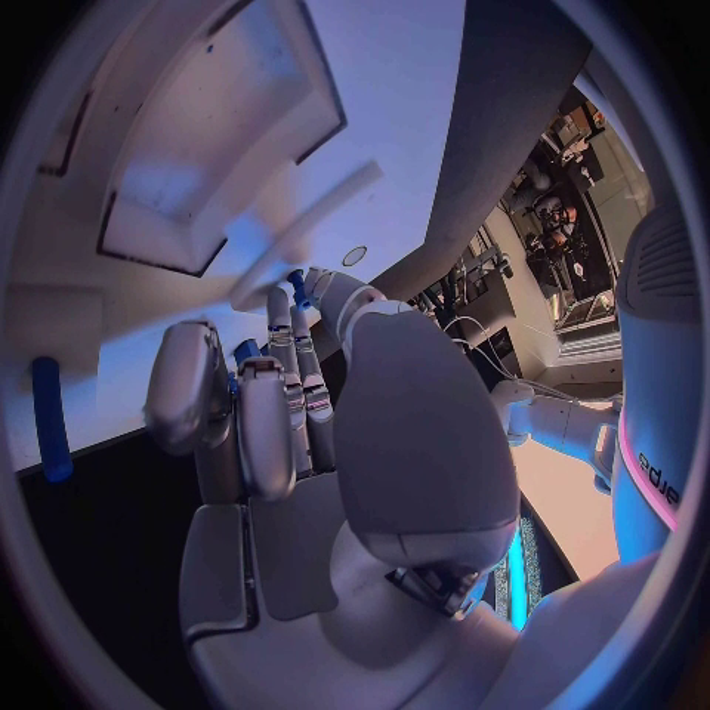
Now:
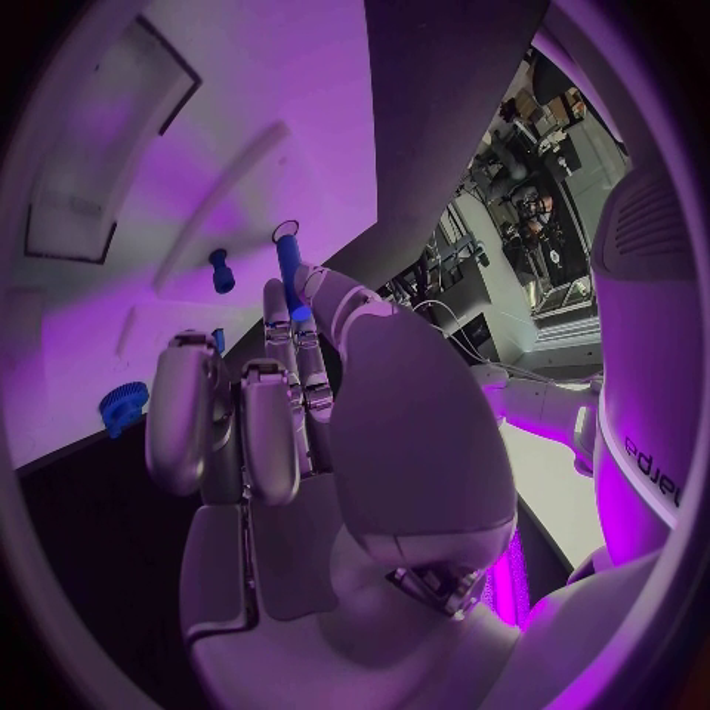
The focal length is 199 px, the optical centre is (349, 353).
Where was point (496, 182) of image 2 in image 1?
[520, 193]
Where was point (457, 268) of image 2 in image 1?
[482, 280]
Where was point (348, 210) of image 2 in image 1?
[404, 236]
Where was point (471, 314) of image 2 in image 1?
[495, 327]
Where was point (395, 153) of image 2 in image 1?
[451, 186]
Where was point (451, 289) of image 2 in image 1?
[476, 301]
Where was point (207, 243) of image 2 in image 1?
[288, 264]
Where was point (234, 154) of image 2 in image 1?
[331, 185]
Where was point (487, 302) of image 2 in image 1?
[511, 315]
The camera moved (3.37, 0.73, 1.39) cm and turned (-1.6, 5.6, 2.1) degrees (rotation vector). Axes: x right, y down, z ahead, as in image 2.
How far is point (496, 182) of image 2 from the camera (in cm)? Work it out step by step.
In image 1: (520, 193)
Lens distortion: too large to triangulate
Depth ≈ 146.1 cm
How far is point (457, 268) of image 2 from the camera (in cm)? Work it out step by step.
In image 1: (482, 280)
Lens distortion: too large to triangulate
Depth ≈ 125.2 cm
